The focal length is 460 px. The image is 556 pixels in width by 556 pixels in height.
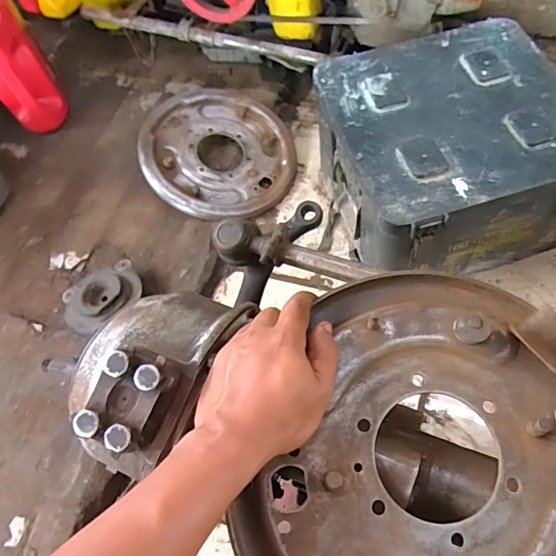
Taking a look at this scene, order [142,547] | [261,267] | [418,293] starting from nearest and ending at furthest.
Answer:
[142,547] → [418,293] → [261,267]

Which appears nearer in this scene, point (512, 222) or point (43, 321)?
point (512, 222)

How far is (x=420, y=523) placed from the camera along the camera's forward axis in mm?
299

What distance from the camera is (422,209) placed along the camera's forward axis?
1.991 ft

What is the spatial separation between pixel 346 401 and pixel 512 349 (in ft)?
0.47

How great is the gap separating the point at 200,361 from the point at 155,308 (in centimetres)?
7.5

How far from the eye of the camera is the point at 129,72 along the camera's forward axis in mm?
1091

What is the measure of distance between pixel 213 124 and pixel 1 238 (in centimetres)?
44.8

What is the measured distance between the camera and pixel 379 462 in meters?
0.32

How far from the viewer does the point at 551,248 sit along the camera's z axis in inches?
30.68

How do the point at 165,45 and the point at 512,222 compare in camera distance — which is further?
the point at 165,45

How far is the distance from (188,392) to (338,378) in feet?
0.38

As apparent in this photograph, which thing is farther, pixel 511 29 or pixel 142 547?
pixel 511 29

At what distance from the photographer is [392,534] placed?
29.7cm

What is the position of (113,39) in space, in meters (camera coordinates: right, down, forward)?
(-0.370, -0.544, 1.139)

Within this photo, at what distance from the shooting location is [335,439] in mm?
330

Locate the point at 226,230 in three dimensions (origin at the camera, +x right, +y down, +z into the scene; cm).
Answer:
(-4.8, -4.6, 46.5)

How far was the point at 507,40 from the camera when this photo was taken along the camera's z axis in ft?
2.39

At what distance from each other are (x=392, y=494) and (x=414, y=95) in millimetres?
603

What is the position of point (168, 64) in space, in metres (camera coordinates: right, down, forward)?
(-0.238, -0.475, 1.091)

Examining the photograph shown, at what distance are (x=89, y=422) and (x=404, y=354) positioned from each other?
0.24m

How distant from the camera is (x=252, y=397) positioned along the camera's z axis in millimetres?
308

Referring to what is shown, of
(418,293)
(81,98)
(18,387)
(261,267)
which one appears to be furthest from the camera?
(81,98)
